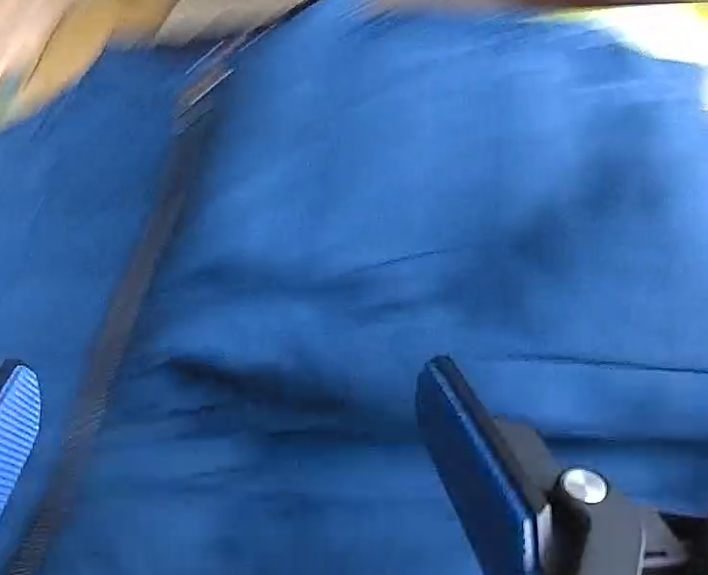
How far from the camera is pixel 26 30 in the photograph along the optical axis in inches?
33.28

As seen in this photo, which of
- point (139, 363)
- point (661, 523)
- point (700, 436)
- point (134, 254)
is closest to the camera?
point (661, 523)

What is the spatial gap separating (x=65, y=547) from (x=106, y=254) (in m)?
0.155

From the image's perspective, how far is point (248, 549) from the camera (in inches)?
6.27

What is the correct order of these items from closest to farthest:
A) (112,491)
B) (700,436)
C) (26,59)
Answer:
(700,436)
(112,491)
(26,59)

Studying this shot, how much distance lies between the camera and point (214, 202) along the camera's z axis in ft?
0.886

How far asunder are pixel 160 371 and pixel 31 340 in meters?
0.083

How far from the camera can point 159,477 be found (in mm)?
184

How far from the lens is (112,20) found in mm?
917

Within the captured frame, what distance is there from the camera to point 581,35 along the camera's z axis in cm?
29.9

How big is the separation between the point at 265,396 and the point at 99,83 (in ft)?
0.953

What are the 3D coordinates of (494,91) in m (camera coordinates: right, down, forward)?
(0.069, -0.089, 0.267)

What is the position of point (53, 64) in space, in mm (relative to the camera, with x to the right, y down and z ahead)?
(-491, -370, 853)

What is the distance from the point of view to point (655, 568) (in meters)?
0.071

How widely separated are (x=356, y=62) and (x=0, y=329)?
0.236m

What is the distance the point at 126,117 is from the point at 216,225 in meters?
0.148

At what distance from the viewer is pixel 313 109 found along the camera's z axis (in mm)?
297

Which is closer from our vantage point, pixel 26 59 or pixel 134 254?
pixel 134 254

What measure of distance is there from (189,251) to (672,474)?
0.682ft

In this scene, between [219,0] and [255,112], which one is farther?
[219,0]

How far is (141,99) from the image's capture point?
0.358m

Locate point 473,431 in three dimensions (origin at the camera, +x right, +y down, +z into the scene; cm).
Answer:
(2.0, 2.3, 9.3)

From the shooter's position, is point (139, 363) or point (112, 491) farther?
point (139, 363)
